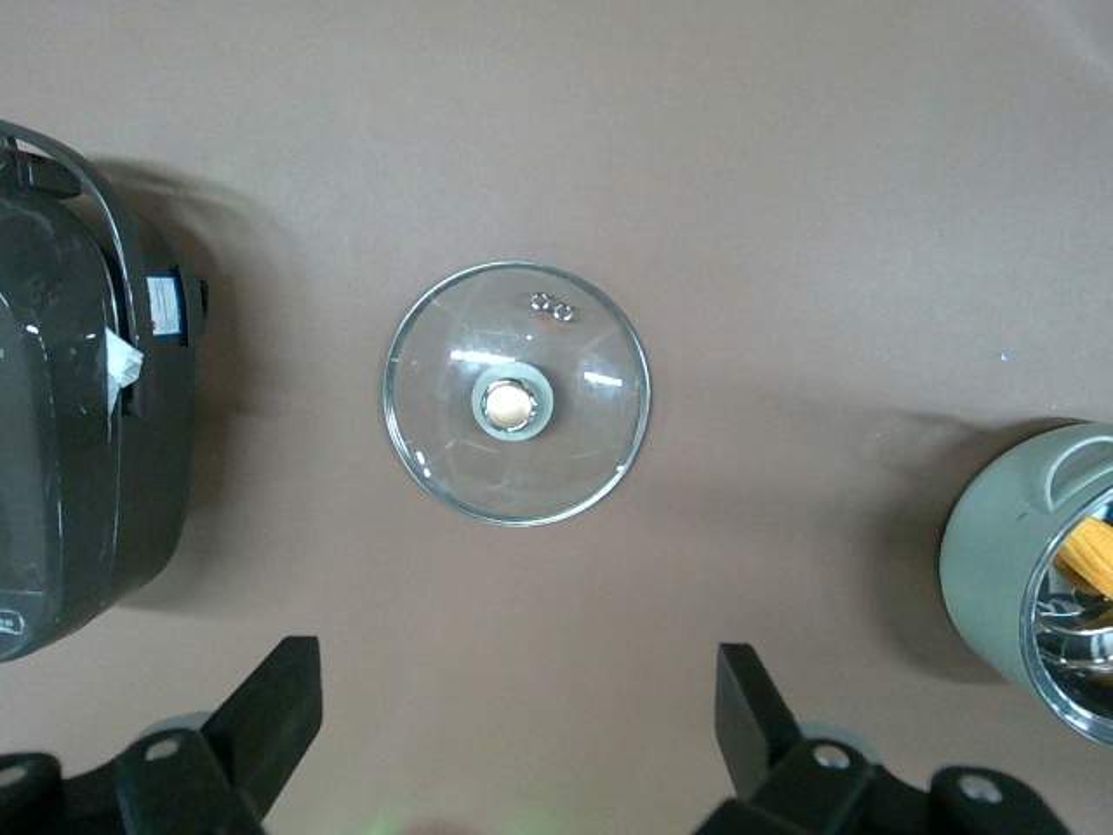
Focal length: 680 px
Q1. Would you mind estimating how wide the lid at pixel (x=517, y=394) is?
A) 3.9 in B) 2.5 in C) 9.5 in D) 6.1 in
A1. C

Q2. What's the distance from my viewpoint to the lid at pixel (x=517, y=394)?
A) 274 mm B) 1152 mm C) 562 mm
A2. C

